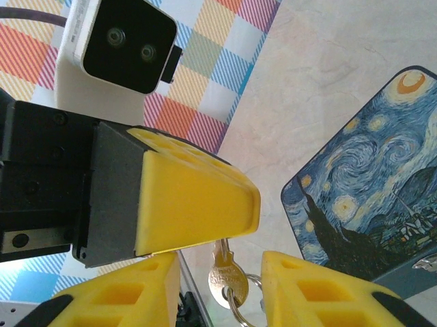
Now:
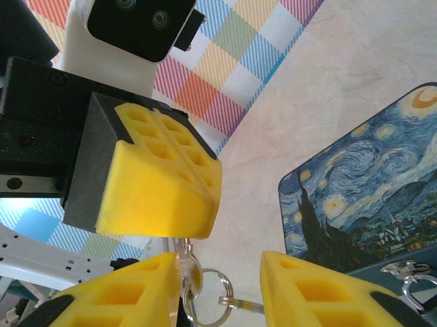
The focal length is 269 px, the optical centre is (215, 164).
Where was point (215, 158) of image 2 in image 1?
moved
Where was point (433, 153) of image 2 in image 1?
[434, 136]
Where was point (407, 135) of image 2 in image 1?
[401, 123]
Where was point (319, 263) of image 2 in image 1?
[345, 272]
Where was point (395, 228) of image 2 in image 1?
[416, 220]
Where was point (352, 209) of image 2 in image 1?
[365, 208]
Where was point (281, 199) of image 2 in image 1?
[287, 210]
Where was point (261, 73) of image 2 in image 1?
[233, 85]
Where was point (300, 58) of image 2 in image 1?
[269, 64]
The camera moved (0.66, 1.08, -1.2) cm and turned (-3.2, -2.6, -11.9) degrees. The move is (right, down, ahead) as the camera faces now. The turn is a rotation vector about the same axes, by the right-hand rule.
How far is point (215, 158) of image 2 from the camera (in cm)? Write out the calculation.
Same point in image 1: it moved, so can't triangulate
Depth by eye: about 12.2 cm
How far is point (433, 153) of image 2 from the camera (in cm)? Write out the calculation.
Same point in image 1: (434, 136)
Lens distortion: small
Corrected for the turn = (434, 136) rotated by (3.2, 2.6, 11.9) degrees = (458, 169)
Disparity in x = 458 - 433 = 25 px
Pixels from centre = 458 - 215 = 243 px
Depth = (focal length * move right - pixels from centre * move ahead) / disparity = (269 * 0.66 - 243 * (-1.2)) / 25 = (177.54 - (-291.6)) / 25 = 469.14 / 25 = 18.8 cm
